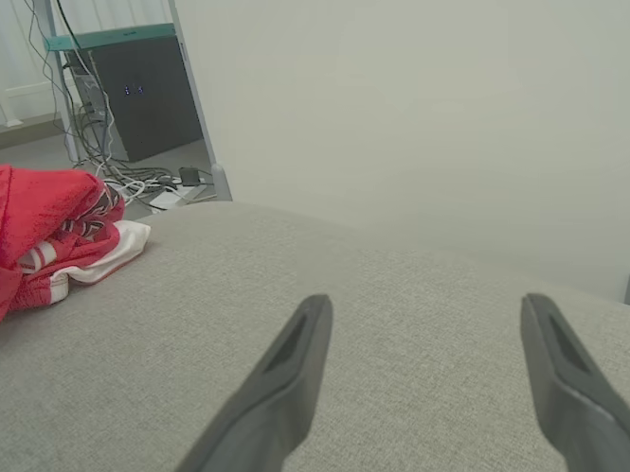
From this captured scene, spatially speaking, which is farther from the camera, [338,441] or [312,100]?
[312,100]

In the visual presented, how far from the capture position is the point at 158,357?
335 mm

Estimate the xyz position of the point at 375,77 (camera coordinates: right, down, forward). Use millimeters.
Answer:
(99, -261, 779)

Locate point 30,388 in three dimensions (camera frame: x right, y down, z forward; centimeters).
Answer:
(-17.8, 9.8, 33.1)

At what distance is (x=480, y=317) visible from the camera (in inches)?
12.60

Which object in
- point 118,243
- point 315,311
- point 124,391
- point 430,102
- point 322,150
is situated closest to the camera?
point 315,311

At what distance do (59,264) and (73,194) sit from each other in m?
0.060

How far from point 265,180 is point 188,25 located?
34.9cm

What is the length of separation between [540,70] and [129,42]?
193.7cm

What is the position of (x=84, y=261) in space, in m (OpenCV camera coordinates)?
(-0.192, 0.023, 0.446)

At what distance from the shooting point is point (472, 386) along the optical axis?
0.837ft

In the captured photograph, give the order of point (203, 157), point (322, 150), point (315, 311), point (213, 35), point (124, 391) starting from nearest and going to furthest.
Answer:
1. point (315, 311)
2. point (124, 391)
3. point (322, 150)
4. point (213, 35)
5. point (203, 157)

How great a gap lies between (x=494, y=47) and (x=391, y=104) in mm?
203

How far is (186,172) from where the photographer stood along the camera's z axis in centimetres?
180.2

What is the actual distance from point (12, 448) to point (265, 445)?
27.7 cm

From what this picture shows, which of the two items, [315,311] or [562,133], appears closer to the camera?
[315,311]

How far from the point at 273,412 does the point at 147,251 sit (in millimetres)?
460

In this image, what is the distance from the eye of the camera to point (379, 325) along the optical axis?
1.068 feet

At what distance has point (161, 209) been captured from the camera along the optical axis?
162.7cm

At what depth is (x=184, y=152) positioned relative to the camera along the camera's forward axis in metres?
2.358

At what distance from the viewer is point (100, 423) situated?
28.8cm

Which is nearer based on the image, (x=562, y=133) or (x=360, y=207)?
(x=562, y=133)

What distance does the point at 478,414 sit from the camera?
0.236 metres
